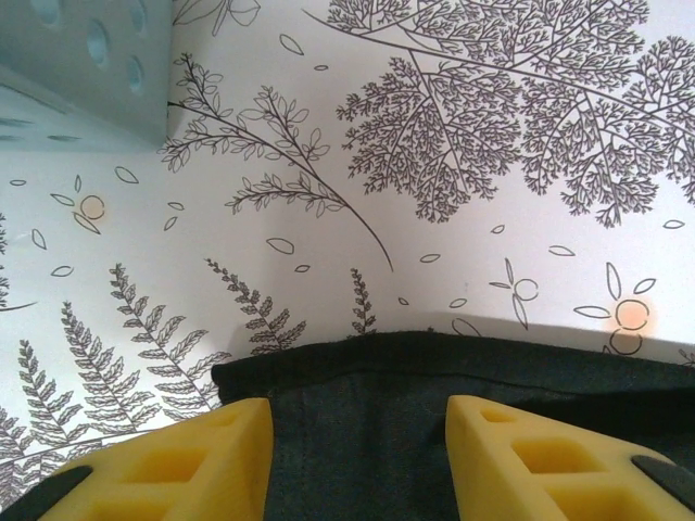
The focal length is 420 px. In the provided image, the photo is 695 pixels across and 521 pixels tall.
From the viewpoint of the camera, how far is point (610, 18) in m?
0.121

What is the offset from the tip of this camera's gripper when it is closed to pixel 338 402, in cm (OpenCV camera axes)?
(-0.5, 0.4, 2.2)

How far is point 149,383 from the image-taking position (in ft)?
0.419

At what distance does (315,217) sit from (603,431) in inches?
3.92

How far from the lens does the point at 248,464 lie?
7.6 cm

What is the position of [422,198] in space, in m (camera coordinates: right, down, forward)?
(0.021, -0.019, 0.124)

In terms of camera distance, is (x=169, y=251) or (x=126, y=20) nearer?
(x=126, y=20)

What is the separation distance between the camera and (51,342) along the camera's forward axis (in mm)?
129

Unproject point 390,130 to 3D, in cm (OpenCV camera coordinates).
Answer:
(1.1, -3.8, 12.4)

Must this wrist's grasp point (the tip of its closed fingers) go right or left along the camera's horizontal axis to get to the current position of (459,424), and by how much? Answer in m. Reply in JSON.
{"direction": "right", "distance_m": 0.019}

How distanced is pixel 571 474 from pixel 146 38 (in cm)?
12.9

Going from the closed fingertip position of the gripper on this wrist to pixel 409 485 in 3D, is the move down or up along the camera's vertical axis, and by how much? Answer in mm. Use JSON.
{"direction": "down", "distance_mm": 27}

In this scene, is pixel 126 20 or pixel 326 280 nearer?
pixel 126 20

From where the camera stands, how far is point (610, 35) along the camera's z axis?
121 mm

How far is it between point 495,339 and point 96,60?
120mm

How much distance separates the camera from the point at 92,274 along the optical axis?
0.420 ft

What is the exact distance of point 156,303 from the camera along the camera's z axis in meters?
0.127

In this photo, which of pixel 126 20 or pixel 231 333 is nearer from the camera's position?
pixel 126 20

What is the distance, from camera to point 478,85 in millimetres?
123

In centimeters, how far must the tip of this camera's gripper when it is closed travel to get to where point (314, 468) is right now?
3.3

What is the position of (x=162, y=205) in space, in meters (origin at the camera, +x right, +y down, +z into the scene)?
(-0.057, -0.017, 0.127)

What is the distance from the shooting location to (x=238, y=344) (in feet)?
0.416

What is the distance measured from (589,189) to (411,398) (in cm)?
7.9

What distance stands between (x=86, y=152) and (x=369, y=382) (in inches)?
4.27

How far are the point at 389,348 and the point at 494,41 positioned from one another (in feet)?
0.310
